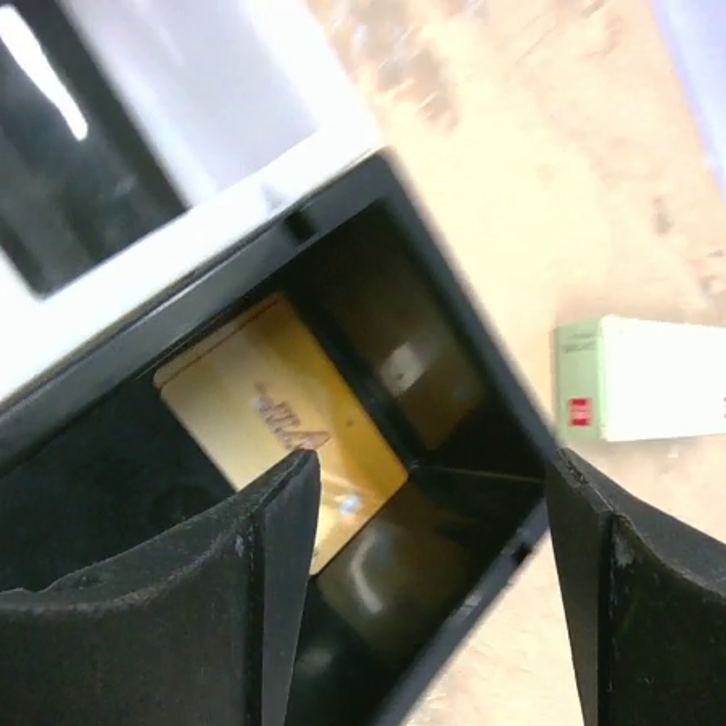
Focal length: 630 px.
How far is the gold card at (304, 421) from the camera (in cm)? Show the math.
Physical size ≈ 5.4 cm
Endpoints: (227, 478), (350, 389)
Apparent size = sqrt((350 - 227)^2 + (478 - 389)^2) = 152 px
Distance from the camera = focal length * physical size / apparent size = 630 * 5.4 / 152 = 22.4 cm
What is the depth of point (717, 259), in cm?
39.6
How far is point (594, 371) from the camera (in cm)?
28.6
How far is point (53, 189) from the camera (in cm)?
18.1
